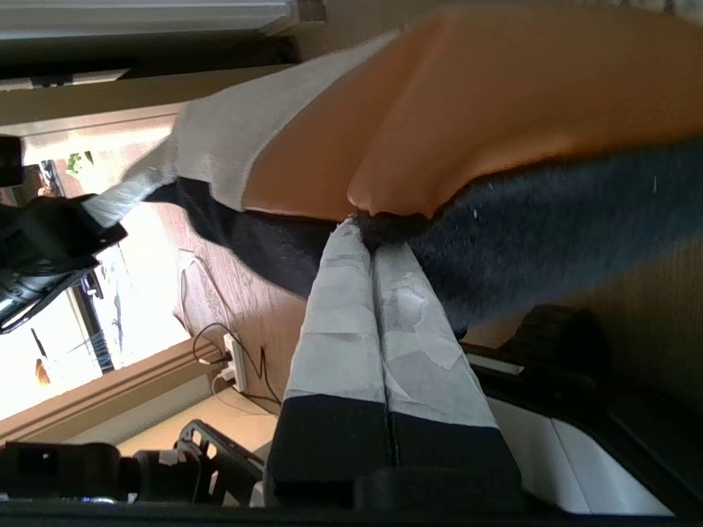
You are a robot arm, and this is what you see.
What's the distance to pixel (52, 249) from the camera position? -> It's roughly 36.7 centimeters from the lens.
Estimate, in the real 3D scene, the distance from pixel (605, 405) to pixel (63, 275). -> Straight line: 49.6 centimeters.
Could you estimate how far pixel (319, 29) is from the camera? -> 79.2 centimeters.
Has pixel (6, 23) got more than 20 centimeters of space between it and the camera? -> Yes
